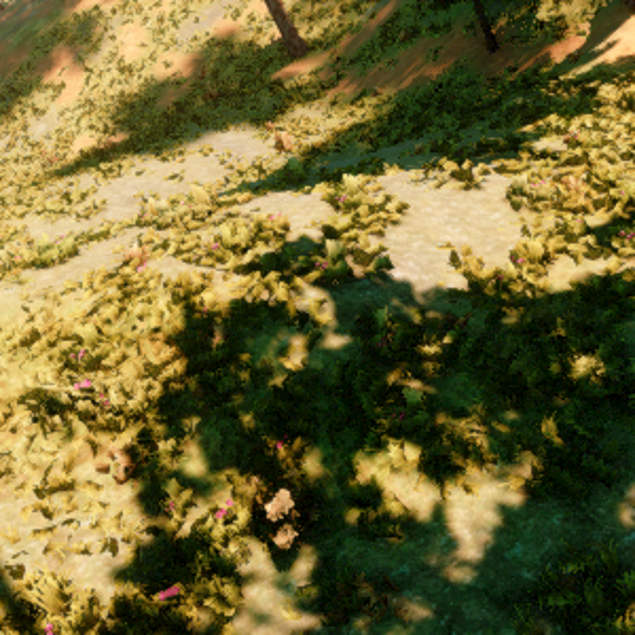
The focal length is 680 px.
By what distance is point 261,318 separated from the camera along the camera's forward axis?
777cm

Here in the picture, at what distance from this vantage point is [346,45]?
87.2 feet

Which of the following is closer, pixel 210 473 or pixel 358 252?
pixel 210 473

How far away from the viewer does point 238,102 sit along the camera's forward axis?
2689cm

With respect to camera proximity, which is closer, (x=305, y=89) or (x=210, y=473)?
(x=210, y=473)

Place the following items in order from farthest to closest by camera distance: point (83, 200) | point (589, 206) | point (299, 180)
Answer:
point (83, 200) → point (299, 180) → point (589, 206)

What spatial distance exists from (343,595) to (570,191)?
295 inches

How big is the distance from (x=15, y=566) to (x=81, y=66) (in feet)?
103

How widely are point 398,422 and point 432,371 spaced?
36.0 inches

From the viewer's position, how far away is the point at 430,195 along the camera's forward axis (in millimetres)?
10508

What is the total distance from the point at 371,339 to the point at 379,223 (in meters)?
2.69

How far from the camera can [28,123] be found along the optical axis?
3212 centimetres

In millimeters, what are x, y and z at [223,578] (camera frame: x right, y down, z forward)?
(-784, 2154, 5837)

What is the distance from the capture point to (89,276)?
9.01 metres

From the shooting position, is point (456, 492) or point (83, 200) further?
point (83, 200)

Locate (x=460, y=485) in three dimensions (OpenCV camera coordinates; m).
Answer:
(1.32, 1.52, 6.37)

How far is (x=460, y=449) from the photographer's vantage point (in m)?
6.60

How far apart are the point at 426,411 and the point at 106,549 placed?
331 cm

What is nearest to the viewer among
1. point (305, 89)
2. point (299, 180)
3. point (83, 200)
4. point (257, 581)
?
point (257, 581)

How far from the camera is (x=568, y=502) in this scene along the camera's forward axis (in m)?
6.00

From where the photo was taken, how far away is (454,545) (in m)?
5.81

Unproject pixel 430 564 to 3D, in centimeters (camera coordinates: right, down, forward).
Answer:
(93, 199, 570)

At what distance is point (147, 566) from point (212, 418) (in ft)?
5.17
